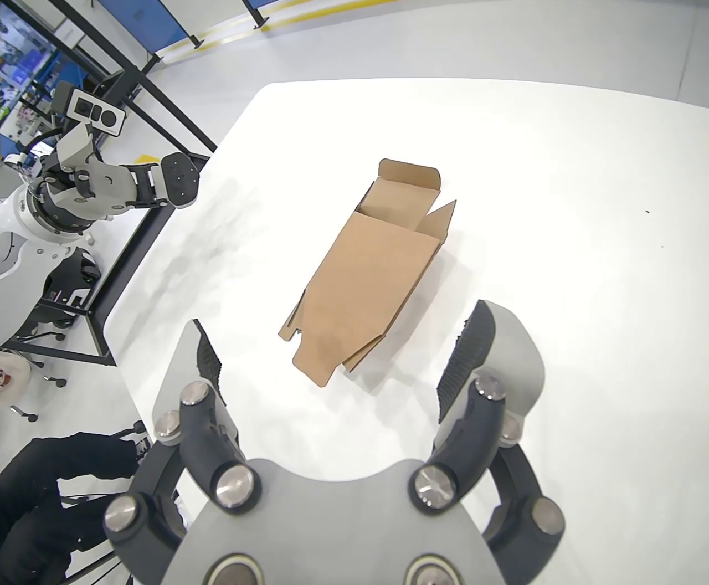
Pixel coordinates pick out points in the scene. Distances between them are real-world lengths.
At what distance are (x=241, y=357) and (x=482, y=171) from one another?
33.8 centimetres

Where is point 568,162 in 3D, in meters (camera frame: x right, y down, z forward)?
(0.210, -0.116, 0.237)

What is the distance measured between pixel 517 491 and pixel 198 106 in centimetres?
261.9

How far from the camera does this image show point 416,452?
210mm

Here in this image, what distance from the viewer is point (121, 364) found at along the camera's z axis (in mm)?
417

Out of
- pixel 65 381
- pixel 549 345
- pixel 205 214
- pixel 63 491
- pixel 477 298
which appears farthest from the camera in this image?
pixel 65 381

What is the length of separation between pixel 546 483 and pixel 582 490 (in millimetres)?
22

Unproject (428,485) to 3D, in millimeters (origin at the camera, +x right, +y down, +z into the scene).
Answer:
(18, 44, 57)

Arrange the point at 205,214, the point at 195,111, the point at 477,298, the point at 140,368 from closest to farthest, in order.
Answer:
the point at 477,298 < the point at 140,368 < the point at 205,214 < the point at 195,111

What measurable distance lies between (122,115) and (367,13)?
2014 millimetres

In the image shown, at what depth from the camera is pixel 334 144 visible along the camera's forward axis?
38.2cm

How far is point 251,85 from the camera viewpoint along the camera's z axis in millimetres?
1746

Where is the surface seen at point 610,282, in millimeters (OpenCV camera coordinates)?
(205, -2, 193)

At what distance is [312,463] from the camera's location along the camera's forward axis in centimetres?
24.2

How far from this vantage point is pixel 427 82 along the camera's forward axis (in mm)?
351

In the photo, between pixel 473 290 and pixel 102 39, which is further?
pixel 102 39

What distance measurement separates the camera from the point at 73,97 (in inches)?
10.16

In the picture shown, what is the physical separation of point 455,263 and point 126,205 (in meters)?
0.361

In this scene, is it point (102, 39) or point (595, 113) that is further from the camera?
point (102, 39)

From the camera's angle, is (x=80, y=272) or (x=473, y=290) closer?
(x=473, y=290)

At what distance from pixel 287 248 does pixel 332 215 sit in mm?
72

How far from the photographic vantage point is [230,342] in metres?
0.334

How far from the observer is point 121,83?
22.49 inches
